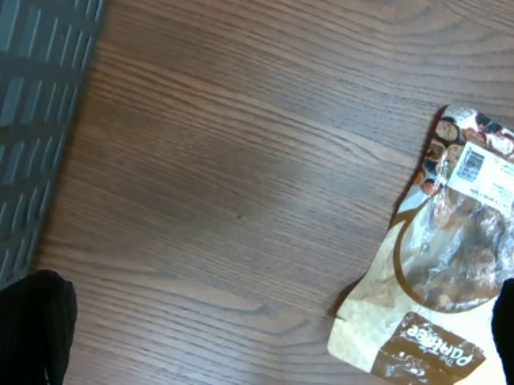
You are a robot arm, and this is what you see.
Question: What forward distance along the gripper's axis separates the fingertips from the white barcode label in cm? Answer in a sentence.
Answer: Along where the gripper points, the separation between its tips and the white barcode label is 23.2cm.

Question: What forward distance along the gripper's axis separates the fingertips from the pouch in cm? Answer in a sentence.
Answer: Along where the gripper points, the separation between its tips and the pouch is 20.5cm.

Question: how much do we shift the wrist sideways to center the fingers on the white barcode label
[cm] Answer in a sentence.
Answer: Seen from the wrist camera, the white barcode label is offset from the fingertips by 16.0cm right.

